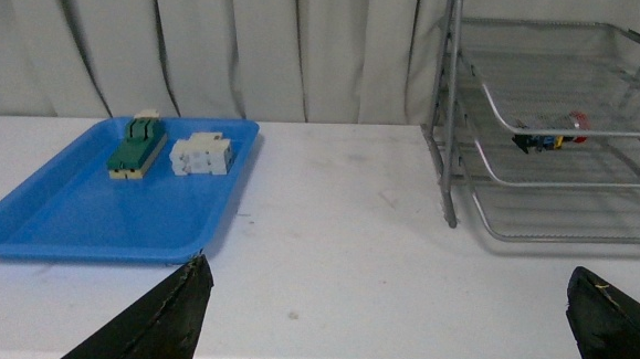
> Hit the white component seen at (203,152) from its left side, as seen in the image: would it move toward the picture's middle?
a) no
b) yes
b
> Is the rack seen at (597,91)'s pixel x-coordinate greater than half the image width?
a) yes
b) no
a
